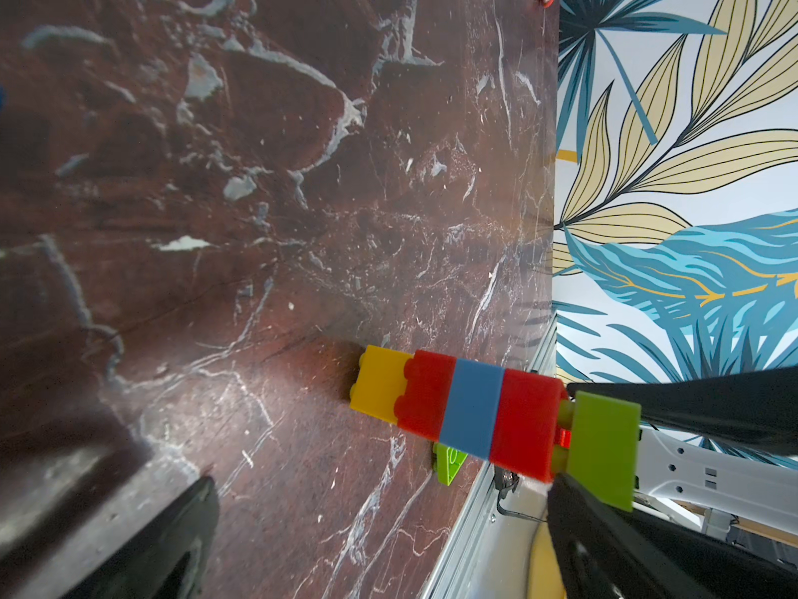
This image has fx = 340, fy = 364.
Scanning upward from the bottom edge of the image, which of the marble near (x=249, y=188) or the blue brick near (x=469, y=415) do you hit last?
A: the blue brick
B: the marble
B
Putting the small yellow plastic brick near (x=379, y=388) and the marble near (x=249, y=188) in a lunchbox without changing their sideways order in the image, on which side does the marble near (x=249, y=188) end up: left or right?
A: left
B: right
A
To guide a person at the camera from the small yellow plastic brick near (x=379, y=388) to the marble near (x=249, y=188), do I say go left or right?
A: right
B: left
B
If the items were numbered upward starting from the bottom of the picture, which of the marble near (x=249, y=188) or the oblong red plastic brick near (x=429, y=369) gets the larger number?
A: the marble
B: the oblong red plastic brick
A
